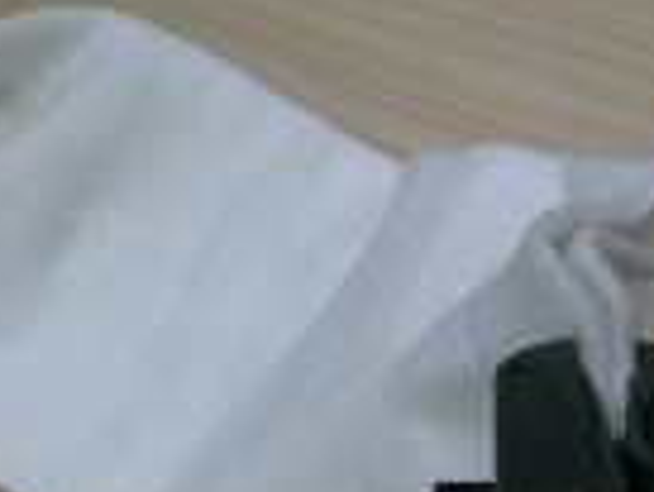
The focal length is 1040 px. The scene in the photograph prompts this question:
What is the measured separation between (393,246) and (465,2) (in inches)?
3.78

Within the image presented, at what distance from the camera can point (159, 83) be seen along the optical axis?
203 mm

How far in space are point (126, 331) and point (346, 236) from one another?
4.3 centimetres

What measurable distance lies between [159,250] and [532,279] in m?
0.10

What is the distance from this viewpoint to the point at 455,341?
0.13 m

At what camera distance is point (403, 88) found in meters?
0.24

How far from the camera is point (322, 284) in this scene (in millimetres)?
185

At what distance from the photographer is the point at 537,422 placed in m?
0.09

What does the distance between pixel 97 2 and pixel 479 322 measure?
0.19 m

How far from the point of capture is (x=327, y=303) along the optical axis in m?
0.18

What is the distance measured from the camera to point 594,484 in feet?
0.25

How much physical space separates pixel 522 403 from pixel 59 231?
127mm

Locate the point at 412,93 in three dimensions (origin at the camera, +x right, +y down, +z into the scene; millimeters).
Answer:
(20, -33, 234)

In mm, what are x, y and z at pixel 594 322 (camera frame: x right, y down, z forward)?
(28, 8, 106)

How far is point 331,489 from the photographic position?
15.9cm

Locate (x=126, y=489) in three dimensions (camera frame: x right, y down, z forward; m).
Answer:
(-0.033, 0.042, 0.182)

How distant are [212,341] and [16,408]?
0.120 feet

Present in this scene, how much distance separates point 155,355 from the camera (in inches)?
7.50
